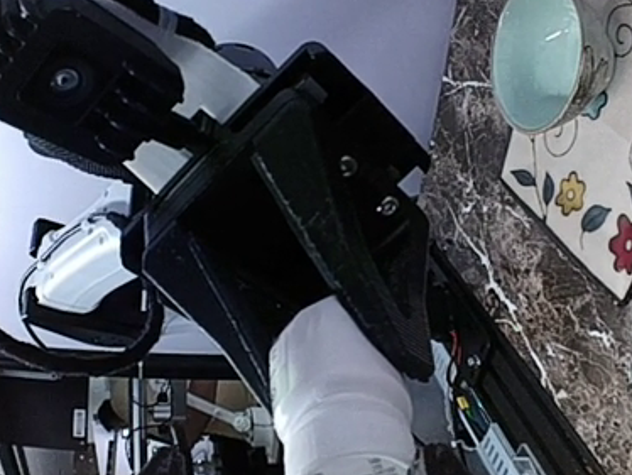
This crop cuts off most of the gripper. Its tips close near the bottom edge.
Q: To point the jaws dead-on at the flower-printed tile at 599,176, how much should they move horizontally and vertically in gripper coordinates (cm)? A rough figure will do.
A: Right by 23cm, then down by 8cm.
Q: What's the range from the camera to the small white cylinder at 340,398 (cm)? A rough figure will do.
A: ~11cm.
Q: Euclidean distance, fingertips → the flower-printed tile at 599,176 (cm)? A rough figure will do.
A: ~39cm.
